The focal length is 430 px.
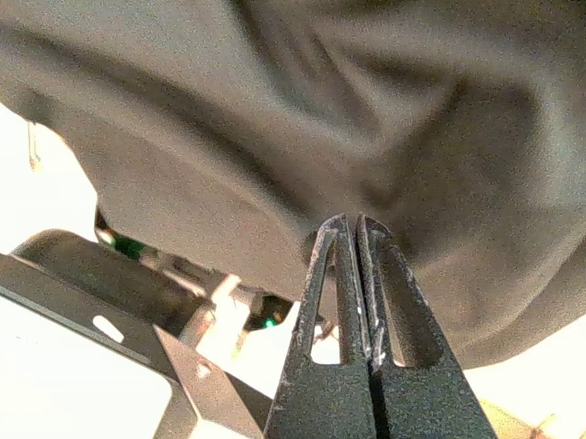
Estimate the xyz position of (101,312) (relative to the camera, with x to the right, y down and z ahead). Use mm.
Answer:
(-141, 69, 324)

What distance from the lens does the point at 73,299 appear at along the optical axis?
0.323 m

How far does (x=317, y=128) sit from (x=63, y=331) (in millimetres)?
248

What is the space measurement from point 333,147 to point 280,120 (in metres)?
0.017

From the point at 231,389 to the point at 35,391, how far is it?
12.6 cm

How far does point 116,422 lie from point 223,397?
7.2 cm

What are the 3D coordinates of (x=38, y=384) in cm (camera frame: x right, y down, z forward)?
(-14.9, 9.8, 25.9)

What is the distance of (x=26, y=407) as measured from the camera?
24.8 cm

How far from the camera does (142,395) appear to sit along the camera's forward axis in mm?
286

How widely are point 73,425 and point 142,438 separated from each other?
0.139ft

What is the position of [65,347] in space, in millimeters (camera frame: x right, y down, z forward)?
(-144, 82, 281)

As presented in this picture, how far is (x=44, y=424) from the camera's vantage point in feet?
0.809

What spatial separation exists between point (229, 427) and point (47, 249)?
0.708 ft

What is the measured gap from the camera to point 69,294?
0.326 metres

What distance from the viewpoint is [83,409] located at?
263 mm

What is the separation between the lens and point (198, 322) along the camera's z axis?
1.331ft

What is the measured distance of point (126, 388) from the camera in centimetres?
28.2

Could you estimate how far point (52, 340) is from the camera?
0.280m
